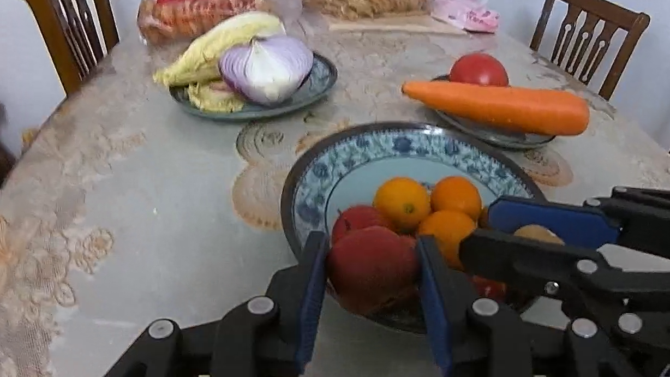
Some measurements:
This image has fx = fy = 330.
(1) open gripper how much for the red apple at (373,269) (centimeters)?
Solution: 3.0 centimeters
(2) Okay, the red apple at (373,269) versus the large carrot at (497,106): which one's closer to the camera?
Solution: the red apple
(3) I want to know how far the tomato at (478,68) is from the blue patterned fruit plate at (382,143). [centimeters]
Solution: 13.9 centimeters
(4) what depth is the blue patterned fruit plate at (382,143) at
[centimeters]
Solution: 25.9 centimeters
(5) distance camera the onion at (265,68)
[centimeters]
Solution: 27.4 centimeters
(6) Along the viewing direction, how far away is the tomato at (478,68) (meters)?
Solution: 0.316 meters
